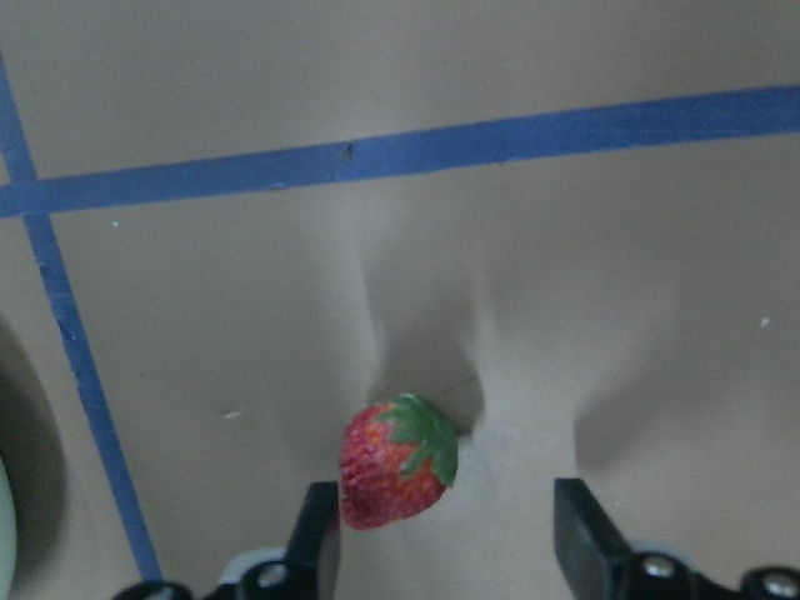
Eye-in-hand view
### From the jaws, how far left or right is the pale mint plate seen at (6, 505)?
It comes to 14.2 cm to the left.

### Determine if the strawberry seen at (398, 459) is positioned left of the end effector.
Yes.

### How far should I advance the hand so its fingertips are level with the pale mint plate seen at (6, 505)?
About 2.6 cm, forward only.

